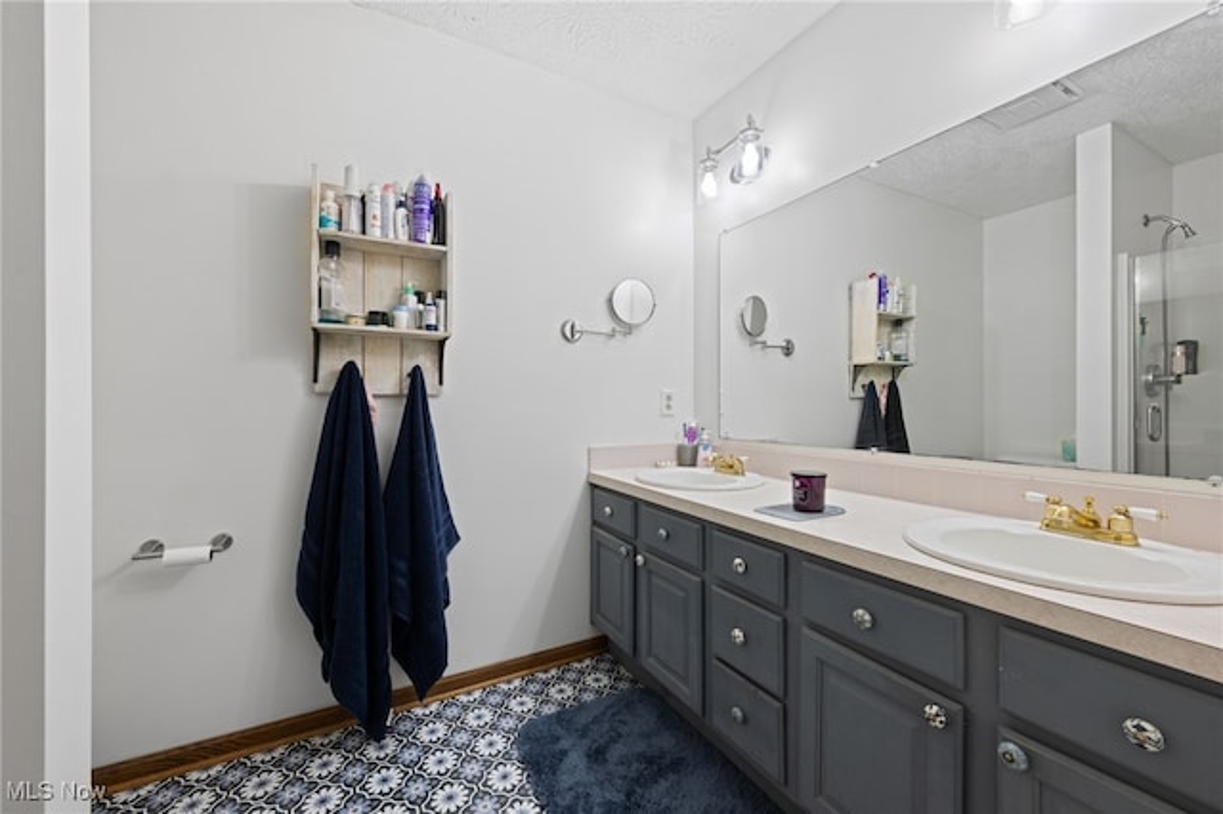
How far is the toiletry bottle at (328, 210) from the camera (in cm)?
154.5
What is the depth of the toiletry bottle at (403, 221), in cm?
164.3
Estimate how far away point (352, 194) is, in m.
1.578
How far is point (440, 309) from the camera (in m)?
1.722
